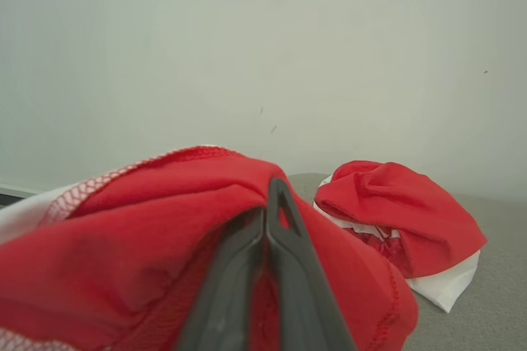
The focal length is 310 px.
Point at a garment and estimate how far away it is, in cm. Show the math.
Position in the image: (381, 201)
Edges: (341, 166), (472, 276)
Size in pixels = √((472 - 341)² + (276 - 166)²) = 171 px
Actual size ≈ 20.2 cm
Distance from the camera = focal length · actual size / size in pixels = 310 · 20.2 / 171 = 36.6 cm
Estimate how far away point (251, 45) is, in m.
0.57
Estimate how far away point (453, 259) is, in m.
0.31
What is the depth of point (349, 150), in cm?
66.9
